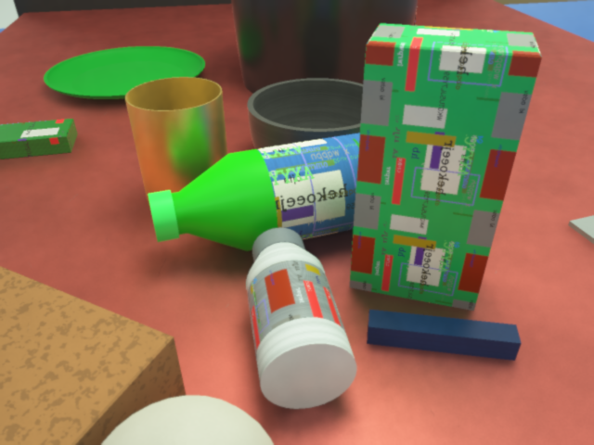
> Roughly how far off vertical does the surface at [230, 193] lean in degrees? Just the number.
39
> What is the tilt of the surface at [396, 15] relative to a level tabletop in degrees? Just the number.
88
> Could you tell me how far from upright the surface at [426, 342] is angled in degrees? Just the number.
0
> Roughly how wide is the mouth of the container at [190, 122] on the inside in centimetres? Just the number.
6.1
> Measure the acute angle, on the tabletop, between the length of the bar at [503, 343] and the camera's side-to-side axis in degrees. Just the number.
9
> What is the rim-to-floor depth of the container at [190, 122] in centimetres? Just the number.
7.4
